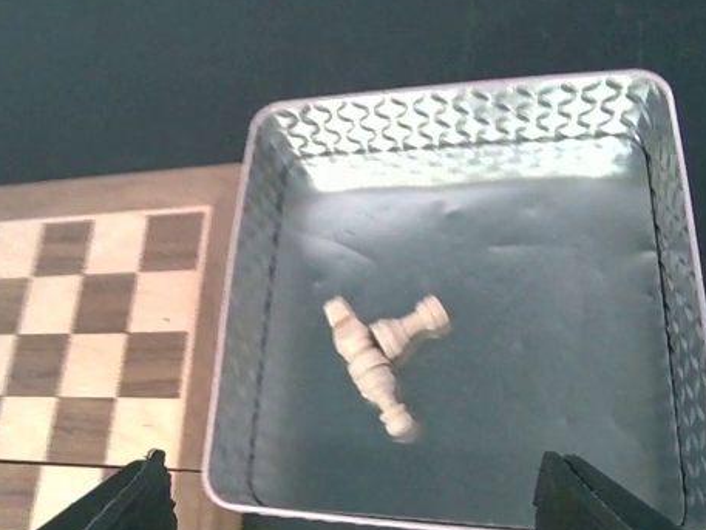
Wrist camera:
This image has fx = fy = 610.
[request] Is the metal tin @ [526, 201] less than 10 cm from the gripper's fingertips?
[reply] No
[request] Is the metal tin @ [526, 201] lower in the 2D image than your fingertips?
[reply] No
